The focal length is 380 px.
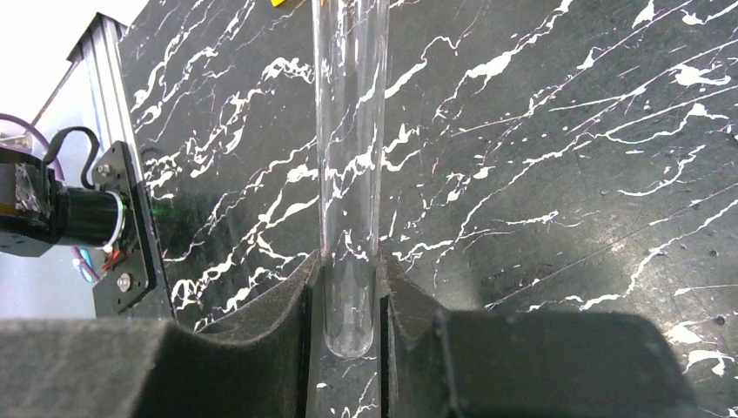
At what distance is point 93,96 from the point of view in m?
0.518

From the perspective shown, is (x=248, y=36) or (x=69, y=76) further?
(x=69, y=76)

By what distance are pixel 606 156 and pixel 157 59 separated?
1.555ft

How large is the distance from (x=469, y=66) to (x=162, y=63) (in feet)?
1.221

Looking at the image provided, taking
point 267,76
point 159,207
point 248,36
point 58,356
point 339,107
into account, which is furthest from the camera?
point 159,207

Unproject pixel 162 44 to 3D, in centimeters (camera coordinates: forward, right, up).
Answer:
(44.4, -24.6, 19.9)

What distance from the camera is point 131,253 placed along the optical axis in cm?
39.9

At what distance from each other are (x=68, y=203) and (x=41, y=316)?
24.9 cm

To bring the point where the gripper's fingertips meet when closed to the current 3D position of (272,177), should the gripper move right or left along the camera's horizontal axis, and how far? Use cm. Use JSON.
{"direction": "left", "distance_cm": 7.4}

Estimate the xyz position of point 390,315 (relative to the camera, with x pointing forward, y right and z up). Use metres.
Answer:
(0.082, 0.004, -0.022)

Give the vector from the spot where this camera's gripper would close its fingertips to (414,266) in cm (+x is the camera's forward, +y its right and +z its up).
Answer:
(9.3, 3.7, -1.6)

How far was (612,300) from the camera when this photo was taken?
0.187 metres

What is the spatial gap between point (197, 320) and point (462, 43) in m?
0.315

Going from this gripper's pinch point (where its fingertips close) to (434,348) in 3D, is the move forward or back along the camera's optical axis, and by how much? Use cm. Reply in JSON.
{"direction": "back", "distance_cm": 11.0}

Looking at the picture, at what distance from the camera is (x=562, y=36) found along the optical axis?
0.217m

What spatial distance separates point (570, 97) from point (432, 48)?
0.098m

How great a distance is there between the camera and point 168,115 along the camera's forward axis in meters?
0.414

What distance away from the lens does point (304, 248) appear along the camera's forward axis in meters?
0.290

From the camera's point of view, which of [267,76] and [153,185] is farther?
[153,185]

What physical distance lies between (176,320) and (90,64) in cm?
42.4

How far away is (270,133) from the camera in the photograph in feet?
1.073

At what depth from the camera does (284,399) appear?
69 mm

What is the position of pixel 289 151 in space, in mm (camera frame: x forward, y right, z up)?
(313, -67, 51)

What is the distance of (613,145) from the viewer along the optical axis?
0.644ft

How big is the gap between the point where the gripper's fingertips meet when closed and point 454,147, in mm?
125

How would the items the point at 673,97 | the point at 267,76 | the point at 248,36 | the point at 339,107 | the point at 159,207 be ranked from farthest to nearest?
1. the point at 159,207
2. the point at 248,36
3. the point at 267,76
4. the point at 673,97
5. the point at 339,107

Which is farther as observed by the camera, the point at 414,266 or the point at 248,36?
the point at 248,36
